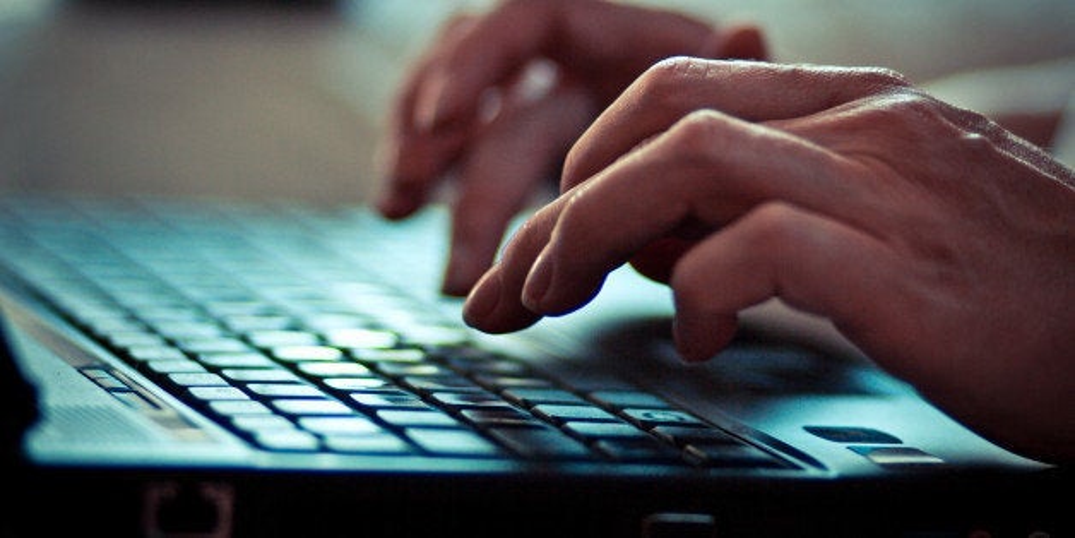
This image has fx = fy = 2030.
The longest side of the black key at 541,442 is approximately 2 cm.
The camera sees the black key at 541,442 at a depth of 35 cm.
